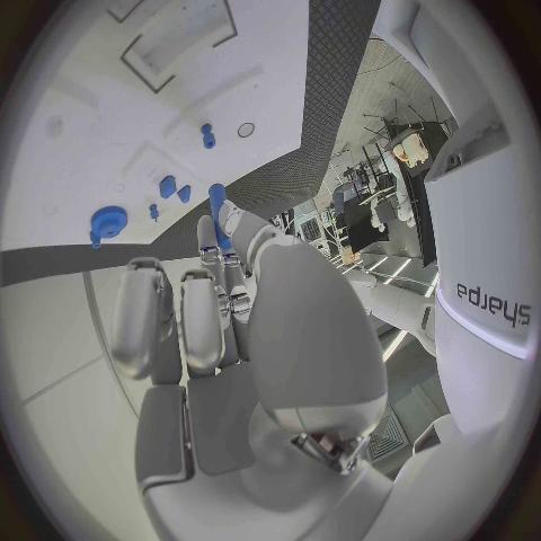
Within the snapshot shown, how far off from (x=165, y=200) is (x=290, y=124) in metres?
0.214

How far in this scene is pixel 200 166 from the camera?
0.179 metres

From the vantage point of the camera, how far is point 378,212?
1.824 m

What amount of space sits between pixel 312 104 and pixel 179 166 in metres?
0.191

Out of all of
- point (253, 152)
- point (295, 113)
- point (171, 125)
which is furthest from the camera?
point (253, 152)

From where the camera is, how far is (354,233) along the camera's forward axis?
254.9 cm

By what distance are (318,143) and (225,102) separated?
20.9 centimetres

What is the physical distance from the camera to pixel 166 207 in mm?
229

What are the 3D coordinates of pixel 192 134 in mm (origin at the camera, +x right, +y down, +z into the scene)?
(-80, -118, 129)

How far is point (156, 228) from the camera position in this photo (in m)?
0.269

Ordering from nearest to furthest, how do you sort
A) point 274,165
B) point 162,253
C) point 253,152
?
point 253,152
point 274,165
point 162,253

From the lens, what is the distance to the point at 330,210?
3.494m

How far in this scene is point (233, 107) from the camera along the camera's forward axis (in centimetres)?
12.2

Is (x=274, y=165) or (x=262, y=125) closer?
(x=262, y=125)

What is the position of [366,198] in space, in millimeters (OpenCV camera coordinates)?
(1450, -818, 1803)

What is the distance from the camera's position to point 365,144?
1381 mm

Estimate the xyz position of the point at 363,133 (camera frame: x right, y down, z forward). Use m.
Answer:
(1.051, -1.176, 1.177)

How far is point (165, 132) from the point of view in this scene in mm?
109

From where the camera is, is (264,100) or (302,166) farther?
(302,166)

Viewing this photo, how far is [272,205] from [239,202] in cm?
15.4

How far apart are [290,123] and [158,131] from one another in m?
0.167

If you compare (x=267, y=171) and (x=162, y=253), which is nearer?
(x=267, y=171)

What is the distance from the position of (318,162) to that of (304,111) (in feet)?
0.587
